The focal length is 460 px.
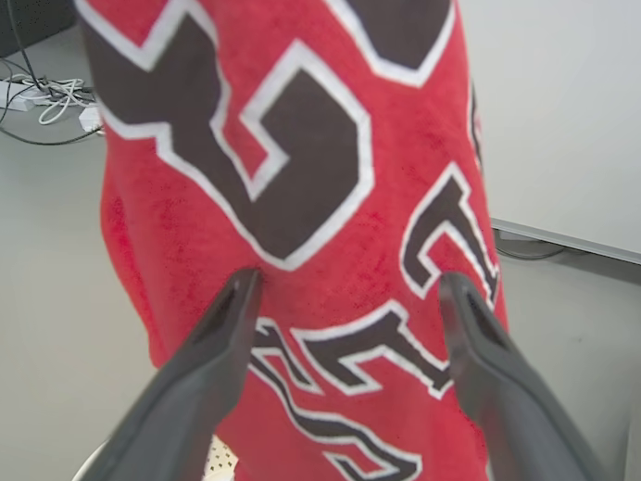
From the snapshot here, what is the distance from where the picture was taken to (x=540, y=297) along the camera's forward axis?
694 mm

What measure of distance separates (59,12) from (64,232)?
1.38 m

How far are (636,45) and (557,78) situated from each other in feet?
0.29

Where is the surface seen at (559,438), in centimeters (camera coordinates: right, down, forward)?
(3.5, 3.0, 6.3)

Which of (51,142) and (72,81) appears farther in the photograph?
(72,81)

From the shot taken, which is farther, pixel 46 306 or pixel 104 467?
pixel 46 306

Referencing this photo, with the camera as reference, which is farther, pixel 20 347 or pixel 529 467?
pixel 20 347

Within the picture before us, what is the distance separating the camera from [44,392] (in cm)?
64.1

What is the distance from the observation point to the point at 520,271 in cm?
73.8

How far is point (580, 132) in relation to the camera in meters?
0.58

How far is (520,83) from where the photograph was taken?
57.6 cm

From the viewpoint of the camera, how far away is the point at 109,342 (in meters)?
0.69

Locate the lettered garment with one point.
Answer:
(282, 162)

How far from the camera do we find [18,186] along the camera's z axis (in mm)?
1031

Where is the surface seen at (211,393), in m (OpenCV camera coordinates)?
(-0.018, 0.026, 0.077)

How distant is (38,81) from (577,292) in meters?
1.53

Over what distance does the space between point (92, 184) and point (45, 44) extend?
3.771ft

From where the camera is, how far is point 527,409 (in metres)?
0.07
